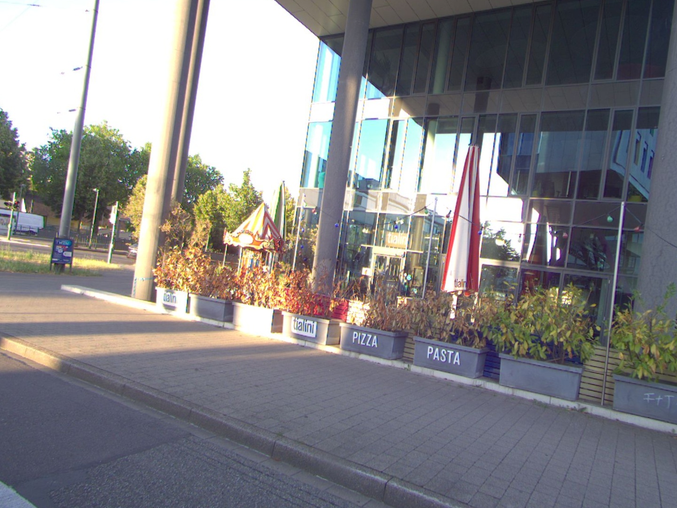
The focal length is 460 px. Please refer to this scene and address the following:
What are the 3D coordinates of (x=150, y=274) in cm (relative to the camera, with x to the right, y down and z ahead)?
(-462, 49, 1181)

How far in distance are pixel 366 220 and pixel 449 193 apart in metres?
4.97

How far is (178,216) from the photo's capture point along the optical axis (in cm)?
1236

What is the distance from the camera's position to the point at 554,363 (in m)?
6.08

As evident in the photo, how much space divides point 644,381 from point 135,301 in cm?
1006

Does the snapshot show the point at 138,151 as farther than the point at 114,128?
Yes

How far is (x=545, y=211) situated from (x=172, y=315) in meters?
11.1

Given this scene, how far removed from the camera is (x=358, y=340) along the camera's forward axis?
7.30m

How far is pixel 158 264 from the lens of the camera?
39.3 feet

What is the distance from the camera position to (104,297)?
11400 millimetres

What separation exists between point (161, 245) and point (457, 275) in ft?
24.1

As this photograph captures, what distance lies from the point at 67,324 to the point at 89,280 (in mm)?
9951

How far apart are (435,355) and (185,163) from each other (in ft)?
34.5

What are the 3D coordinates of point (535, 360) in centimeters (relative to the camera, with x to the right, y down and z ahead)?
(274, 142, 623)

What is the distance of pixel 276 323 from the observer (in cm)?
845

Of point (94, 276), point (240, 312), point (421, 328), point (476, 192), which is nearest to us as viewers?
point (421, 328)

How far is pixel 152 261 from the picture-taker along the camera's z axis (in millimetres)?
11852

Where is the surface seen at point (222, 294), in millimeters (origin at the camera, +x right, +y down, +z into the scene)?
(-2263, 769, 9236)

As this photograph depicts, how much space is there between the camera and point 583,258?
43.9 ft

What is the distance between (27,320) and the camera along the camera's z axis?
302 inches

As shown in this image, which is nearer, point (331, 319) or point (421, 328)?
point (421, 328)

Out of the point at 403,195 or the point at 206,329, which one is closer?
the point at 206,329

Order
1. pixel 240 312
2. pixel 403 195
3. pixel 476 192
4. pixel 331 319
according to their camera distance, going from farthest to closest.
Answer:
pixel 403 195
pixel 476 192
pixel 240 312
pixel 331 319
